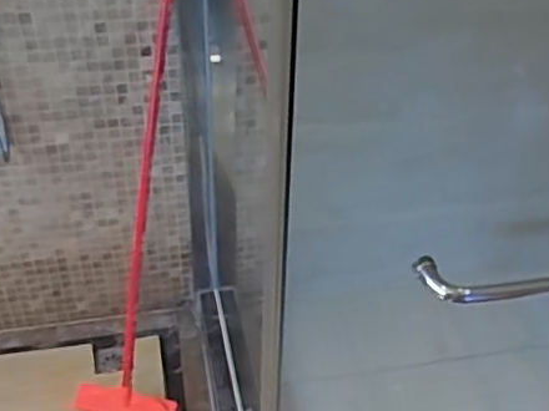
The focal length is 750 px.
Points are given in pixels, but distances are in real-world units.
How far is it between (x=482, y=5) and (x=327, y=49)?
0.894 feet

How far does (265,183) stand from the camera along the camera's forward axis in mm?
1529

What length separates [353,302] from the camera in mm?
1735

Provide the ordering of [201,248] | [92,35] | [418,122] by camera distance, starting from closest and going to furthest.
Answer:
[92,35] → [418,122] → [201,248]

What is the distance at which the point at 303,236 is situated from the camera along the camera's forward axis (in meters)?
1.677

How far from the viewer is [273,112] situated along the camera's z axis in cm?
137.1

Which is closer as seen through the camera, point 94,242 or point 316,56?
point 316,56

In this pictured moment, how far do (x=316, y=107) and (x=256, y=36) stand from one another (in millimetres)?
235

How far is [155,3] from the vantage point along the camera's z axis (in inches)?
47.15

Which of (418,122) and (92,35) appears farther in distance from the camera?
(418,122)

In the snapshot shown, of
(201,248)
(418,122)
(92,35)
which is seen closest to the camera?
(92,35)

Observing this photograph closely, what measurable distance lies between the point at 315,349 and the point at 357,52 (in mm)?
689

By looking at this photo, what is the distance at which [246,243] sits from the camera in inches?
65.15

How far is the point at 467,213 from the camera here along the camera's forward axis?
5.343 ft

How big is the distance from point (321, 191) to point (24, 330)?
2.386ft

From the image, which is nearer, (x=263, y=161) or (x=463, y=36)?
(x=463, y=36)

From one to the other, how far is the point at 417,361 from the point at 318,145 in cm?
55.1

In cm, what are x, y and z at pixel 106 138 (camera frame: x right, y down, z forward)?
(-30.6, -12.1, 140.3)

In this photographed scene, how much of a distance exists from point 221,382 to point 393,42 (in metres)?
0.753

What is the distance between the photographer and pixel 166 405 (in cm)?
154.5

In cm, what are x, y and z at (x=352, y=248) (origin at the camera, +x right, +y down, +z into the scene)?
(17.7, 9.8, 169.8)

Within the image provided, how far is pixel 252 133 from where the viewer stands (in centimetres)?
145.2

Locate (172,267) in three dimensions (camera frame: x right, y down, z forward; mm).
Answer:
(-222, 136, 1656)
